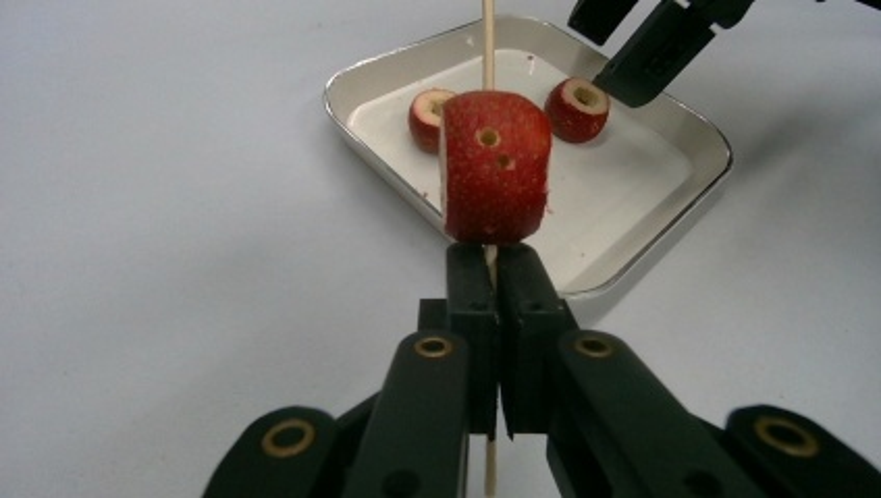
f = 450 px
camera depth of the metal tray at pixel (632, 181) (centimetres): 21.2
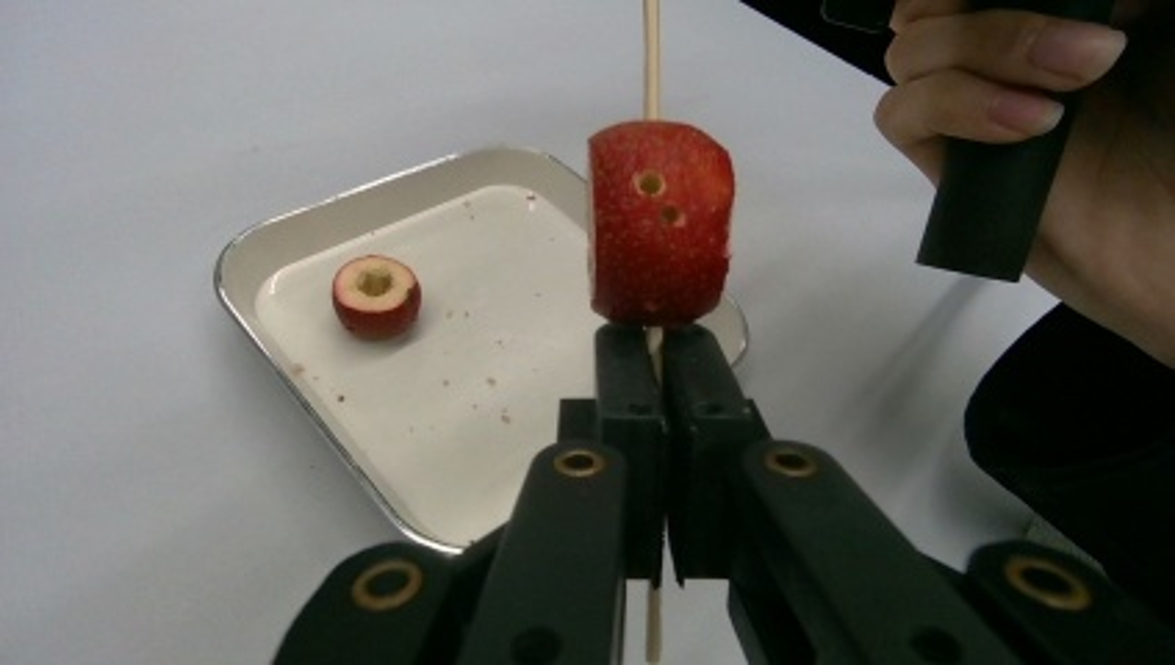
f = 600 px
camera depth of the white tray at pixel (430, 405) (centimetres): 19.9
